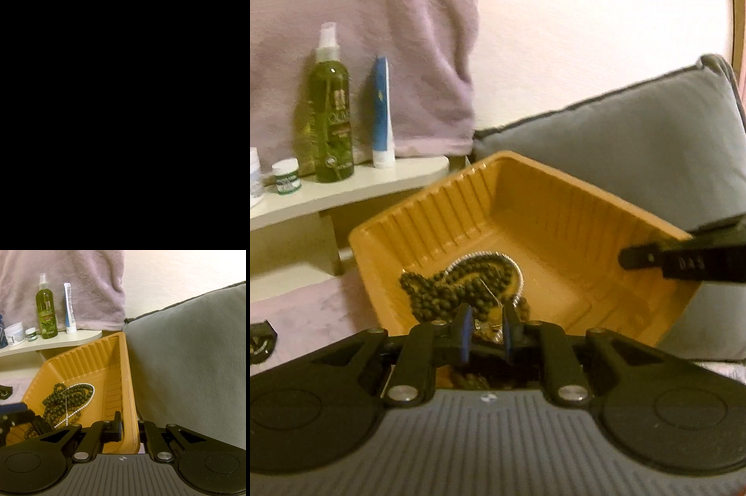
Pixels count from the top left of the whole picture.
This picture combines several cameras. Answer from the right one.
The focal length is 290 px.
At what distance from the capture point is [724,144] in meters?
0.221

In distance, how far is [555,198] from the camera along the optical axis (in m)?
0.281

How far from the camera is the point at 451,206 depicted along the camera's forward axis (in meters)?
0.317

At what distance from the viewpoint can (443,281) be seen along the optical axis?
27.1 centimetres

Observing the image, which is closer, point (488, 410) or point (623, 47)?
point (488, 410)

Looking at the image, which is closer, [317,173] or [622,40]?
[317,173]

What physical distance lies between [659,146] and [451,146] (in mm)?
262

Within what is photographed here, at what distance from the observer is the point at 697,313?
0.255 meters

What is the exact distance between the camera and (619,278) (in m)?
0.241

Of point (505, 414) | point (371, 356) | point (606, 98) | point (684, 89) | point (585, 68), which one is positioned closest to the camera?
point (505, 414)

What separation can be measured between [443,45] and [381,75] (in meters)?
0.098

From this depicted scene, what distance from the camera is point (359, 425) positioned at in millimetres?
46

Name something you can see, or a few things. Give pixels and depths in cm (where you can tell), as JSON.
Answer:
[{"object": "green spray bottle", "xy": [330, 110], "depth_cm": 23.3}, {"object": "shelf", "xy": [340, 191], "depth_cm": 25.1}, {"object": "orange ribbed tray", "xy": [534, 211], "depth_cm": 31.2}, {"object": "grey cushion", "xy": [651, 149], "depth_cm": 25.2}, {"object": "dark bead necklace", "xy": [453, 285]}]

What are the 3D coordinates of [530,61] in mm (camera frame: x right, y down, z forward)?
(60, -328, 435)

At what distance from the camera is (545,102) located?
1.642 ft

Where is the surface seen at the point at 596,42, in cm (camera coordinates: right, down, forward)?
(21.8, -44.6, 49.0)

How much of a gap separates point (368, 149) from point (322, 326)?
0.209 m

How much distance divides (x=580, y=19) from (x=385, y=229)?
553 millimetres
